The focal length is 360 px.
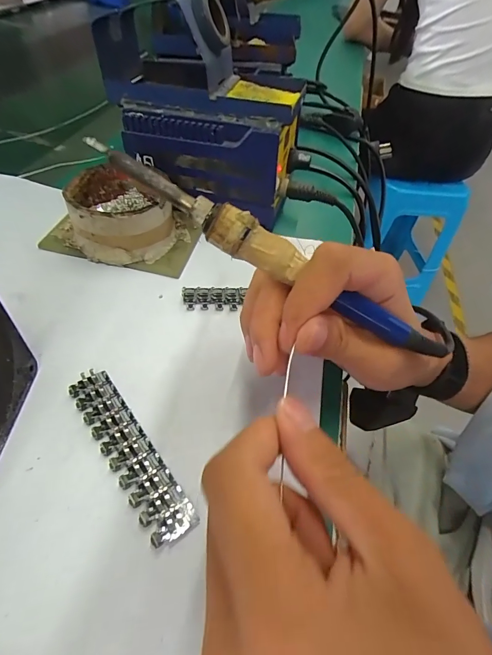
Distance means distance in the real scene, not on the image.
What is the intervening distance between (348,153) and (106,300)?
0.376 m

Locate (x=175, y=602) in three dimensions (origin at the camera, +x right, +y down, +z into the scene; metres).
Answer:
(-0.032, 0.124, 0.161)

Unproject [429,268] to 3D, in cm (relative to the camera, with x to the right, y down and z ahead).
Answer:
(61.5, -19.7, 119.3)

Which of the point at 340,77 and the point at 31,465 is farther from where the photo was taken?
the point at 340,77

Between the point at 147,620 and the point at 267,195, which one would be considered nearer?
the point at 147,620

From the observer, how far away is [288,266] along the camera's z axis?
0.171 metres

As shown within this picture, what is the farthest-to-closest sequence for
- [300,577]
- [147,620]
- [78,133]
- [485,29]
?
[485,29] → [78,133] → [147,620] → [300,577]

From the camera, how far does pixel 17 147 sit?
1.355 ft

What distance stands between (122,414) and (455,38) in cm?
103.5

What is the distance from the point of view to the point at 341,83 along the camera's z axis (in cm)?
102.6

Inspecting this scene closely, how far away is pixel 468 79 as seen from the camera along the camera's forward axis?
2.767ft

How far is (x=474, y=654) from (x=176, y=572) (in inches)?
4.74

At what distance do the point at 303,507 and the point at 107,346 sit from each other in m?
0.170

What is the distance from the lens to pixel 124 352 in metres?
0.242

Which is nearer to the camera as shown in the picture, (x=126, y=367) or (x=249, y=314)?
(x=249, y=314)

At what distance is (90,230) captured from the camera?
0.275 metres

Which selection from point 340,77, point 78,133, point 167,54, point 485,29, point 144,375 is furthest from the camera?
point 340,77

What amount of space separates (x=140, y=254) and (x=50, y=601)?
22.7 cm

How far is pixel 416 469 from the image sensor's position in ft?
1.224

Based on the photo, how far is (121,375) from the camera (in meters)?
0.230

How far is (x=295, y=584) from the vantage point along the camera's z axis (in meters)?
0.091

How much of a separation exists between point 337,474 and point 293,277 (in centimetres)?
9.0

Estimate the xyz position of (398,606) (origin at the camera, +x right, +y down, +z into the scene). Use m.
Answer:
(0.043, 0.078, 0.100)
